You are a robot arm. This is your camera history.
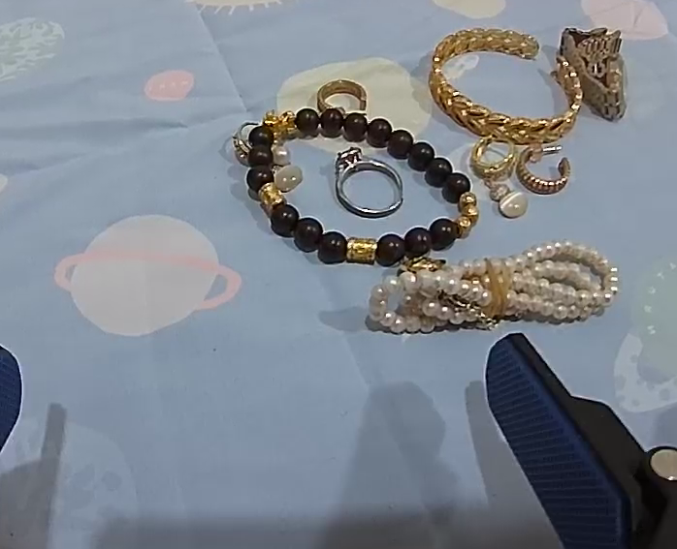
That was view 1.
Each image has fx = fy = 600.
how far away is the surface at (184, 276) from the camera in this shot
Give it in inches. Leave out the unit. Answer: 6.3
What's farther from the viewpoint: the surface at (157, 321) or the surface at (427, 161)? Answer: surface at (427, 161)
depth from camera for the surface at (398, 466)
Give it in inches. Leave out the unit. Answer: 5.1
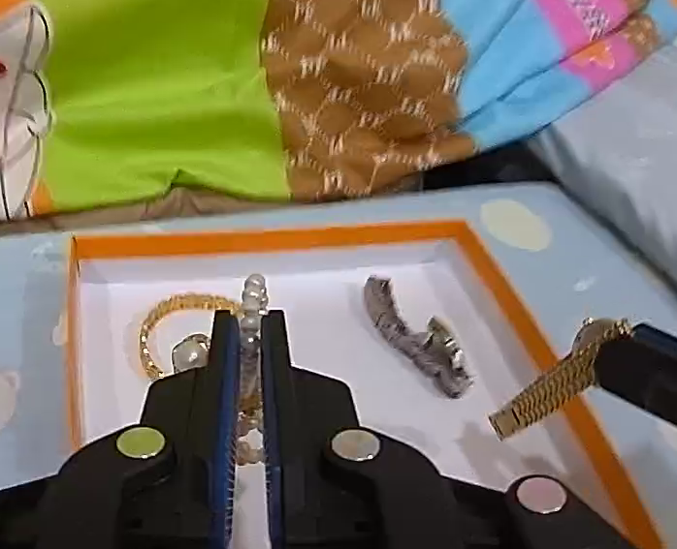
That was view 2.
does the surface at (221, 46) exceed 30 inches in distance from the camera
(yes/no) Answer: No.
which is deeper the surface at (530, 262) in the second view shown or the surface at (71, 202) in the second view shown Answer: surface at (530, 262) in the second view shown
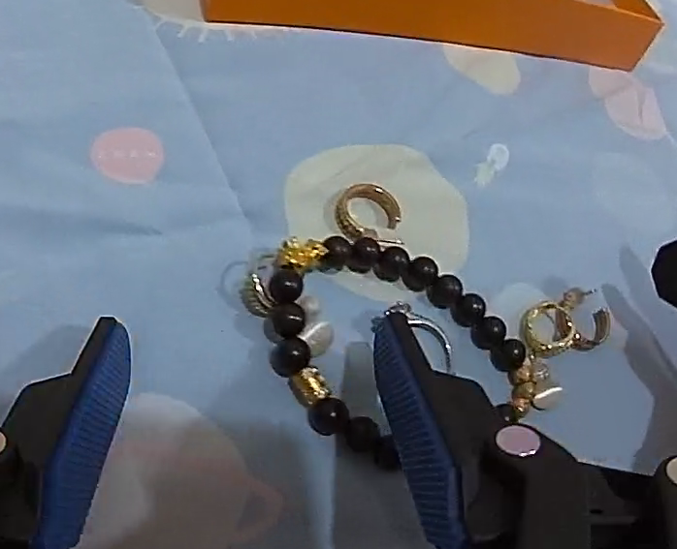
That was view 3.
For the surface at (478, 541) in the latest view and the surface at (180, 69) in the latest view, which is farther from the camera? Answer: surface at (180, 69) in the latest view
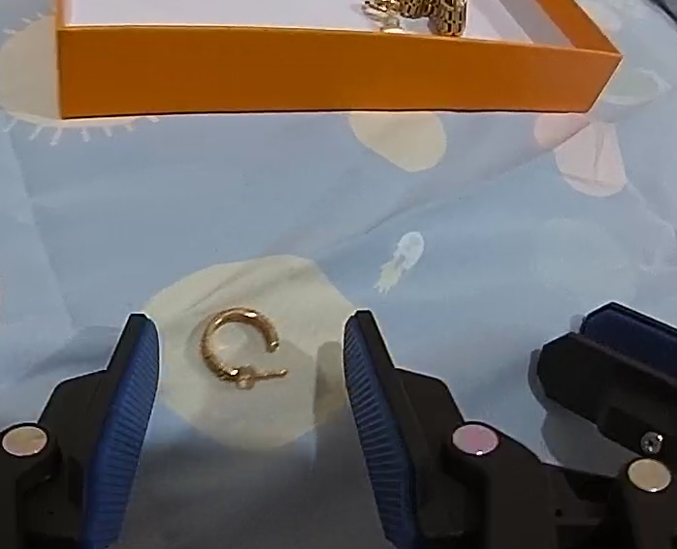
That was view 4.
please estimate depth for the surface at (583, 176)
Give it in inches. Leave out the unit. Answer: 8.1
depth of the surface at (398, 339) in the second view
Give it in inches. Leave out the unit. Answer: 11.1
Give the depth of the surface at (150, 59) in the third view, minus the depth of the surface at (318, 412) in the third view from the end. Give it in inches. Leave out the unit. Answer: 3.0
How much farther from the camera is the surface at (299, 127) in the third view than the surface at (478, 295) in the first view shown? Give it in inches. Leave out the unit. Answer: 1.1
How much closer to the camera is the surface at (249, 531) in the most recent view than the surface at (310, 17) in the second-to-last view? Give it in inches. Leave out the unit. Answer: 2.9
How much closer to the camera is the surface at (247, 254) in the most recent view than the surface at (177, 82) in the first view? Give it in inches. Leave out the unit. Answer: 2.4
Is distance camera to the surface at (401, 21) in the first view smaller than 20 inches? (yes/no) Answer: Yes.
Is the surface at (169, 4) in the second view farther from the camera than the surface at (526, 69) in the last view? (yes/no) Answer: Yes.
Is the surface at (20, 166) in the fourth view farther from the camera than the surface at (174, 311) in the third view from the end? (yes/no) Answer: No.
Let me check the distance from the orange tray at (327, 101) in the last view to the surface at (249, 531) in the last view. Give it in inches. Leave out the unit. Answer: 5.0
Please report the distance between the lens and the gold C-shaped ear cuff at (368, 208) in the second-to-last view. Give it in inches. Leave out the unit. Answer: 6.5
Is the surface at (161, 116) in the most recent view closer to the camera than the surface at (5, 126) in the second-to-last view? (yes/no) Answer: No.
